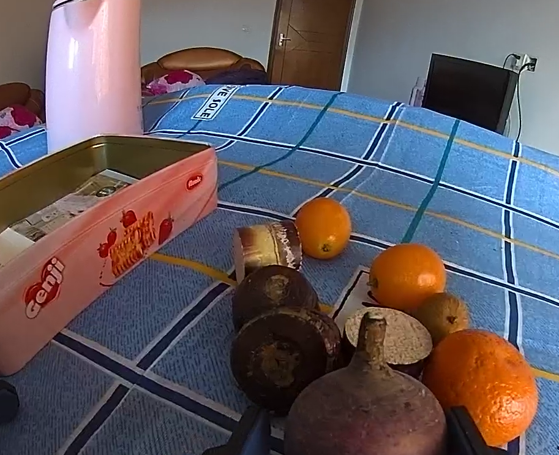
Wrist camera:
The camera sees the tall pink kettle at (95, 61) at a depth of 38.1cm.
Of the big purple beet-like root at (368, 441) and the surface at (340, 96), the camera is closer to the big purple beet-like root at (368, 441).
Out of the surface at (451, 379) and the small brownish fruit at (446, 315), closest to the camera is the surface at (451, 379).
The z-distance from the camera to the surface at (209, 344) is 15.9cm.
In the real scene, the surface at (514, 381) and the big purple beet-like root at (368, 441) are separated by 6.1cm, point to point.
The photo places the surface at (506, 180) at a depth of 35.3cm.
Straight-line distance, the small brownish fruit at (446, 315) to the tall pink kettle at (95, 61): 44.9cm.
As far as I can tell, the surface at (514, 381) is 9.8cm from the camera.
